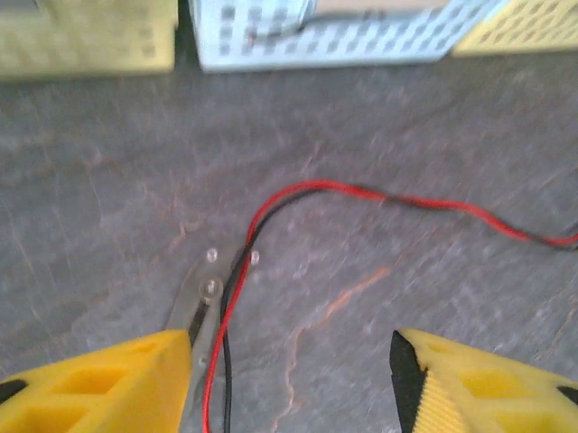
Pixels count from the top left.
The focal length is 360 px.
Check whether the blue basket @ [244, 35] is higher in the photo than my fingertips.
Yes
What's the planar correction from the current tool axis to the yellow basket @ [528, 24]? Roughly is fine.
Right by 18 centimetres and up by 9 centimetres
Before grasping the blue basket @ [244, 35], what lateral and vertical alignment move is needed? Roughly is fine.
Left by 3 centimetres and up by 8 centimetres
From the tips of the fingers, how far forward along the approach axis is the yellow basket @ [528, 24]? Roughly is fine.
24 centimetres
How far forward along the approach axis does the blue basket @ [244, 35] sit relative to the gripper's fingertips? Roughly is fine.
16 centimetres
